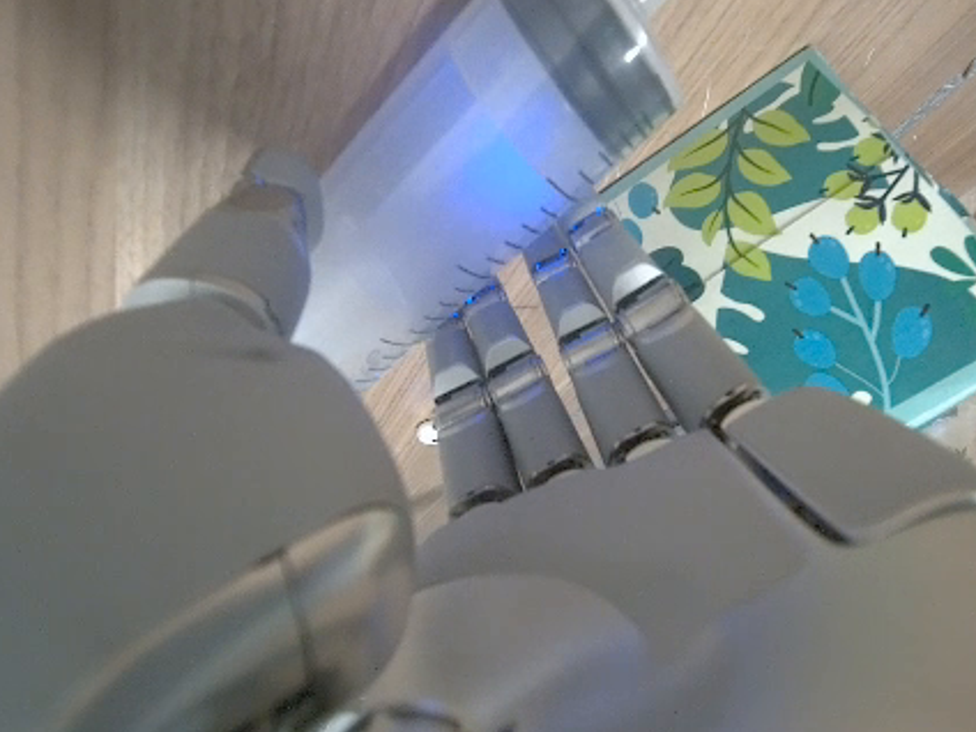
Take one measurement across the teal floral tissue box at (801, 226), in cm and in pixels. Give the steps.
True size ≈ 12.5 cm
Opposite edges: (707, 120), (956, 401)
Size in pixels = √((956 − 707)² + (401 − 120)²) = 375 px
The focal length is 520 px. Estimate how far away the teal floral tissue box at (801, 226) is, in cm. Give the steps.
Distance from the camera = focal length × true size ÷ size in pixels = 520 × 12.5 ÷ 375 = 17.3 cm
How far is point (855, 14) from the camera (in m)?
0.198
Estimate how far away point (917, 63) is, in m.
0.248
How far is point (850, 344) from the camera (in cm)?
17.0
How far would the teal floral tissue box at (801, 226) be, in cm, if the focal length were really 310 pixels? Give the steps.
Distance from the camera = focal length × true size ÷ size in pixels = 310 × 12.5 ÷ 375 = 10.3 cm
